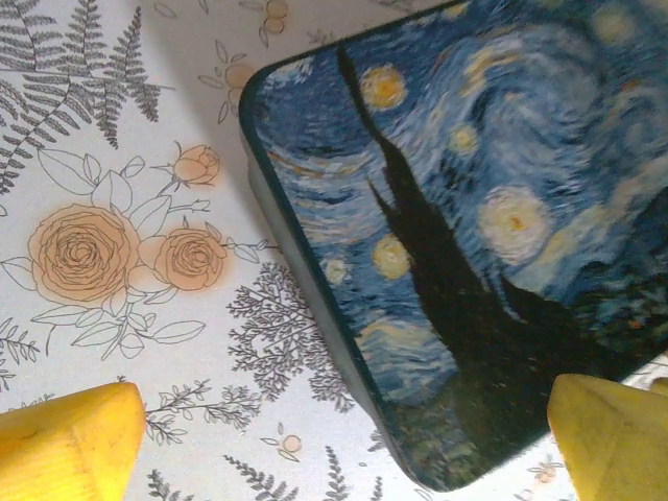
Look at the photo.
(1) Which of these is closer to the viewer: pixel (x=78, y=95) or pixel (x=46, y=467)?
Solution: Pixel (x=46, y=467)
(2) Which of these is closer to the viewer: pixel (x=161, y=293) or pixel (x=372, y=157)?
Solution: Pixel (x=372, y=157)
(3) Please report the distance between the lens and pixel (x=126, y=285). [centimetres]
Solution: 16.5 centimeters
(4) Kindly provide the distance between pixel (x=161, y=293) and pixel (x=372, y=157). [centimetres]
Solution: 10.9 centimeters
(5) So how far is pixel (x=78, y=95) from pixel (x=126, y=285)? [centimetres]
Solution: 8.0 centimeters
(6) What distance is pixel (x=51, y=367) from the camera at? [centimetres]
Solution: 15.7 centimeters
